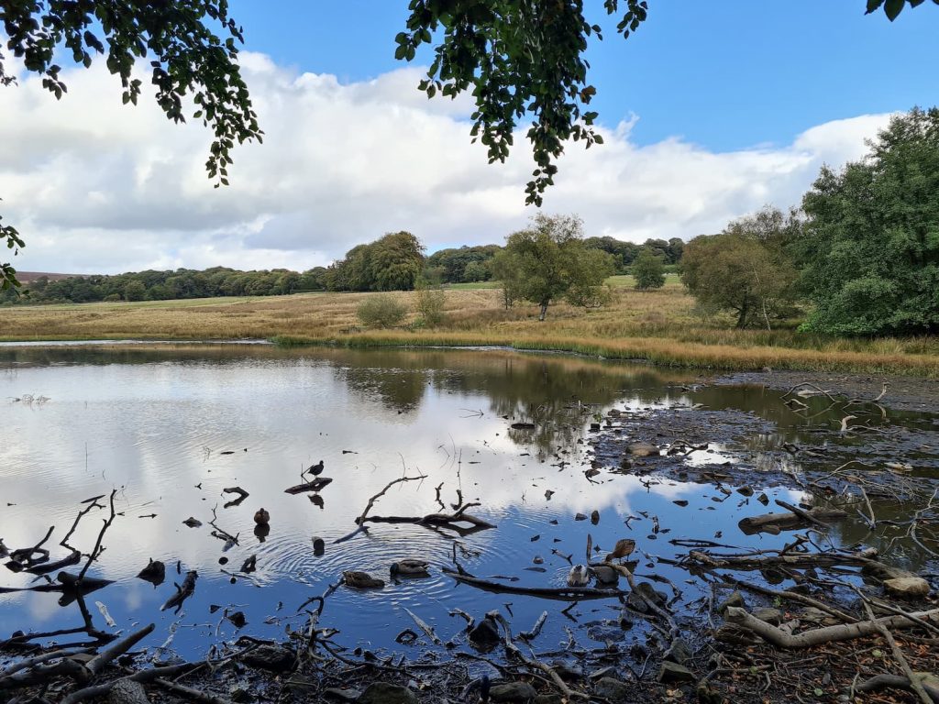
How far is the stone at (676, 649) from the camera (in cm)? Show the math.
Edge pixels: (663, 654), (691, 654)
Actual size ≈ 24.0 cm
Size in pixels = 691 - 663 = 28 px
Focal length ≈ 590 px
Depth = focal length * actual size / size in pixels = 590 * 24.0 / 28 = 505.7 cm
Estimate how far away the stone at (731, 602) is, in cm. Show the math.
Edge pixels: (717, 608), (744, 599)
Actual size ≈ 29.3 cm
Size in pixels = sqrt((744 - 717)^2 + (608 - 599)^2) = 28 px
Depth = focal length * actual size / size in pixels = 590 * 29.3 / 28 = 617.4 cm
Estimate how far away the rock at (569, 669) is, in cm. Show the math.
Edge pixels: (551, 664), (583, 678)
Actual size ≈ 29.1 cm
Size in pixels = sqrt((583 - 551)^2 + (678 - 664)^2) = 35 px
Depth = focal length * actual size / size in pixels = 590 * 29.1 / 35 = 490.5 cm
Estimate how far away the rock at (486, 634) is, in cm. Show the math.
Edge pixels: (486, 617), (486, 651)
Actual size ≈ 33.1 cm
Size in pixels = 651 - 617 = 34 px
Depth = focal length * actual size / size in pixels = 590 * 33.1 / 34 = 574.4 cm
